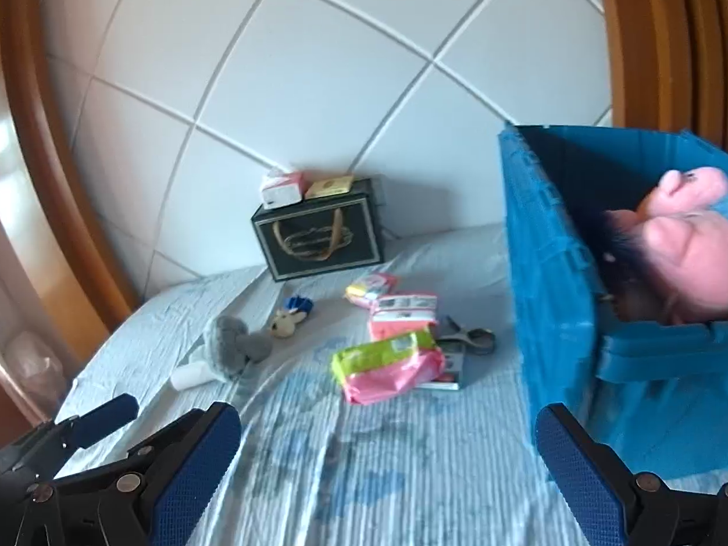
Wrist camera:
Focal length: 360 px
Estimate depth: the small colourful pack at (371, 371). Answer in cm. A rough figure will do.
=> 49 cm
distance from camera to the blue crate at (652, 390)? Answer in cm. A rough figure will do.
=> 18 cm
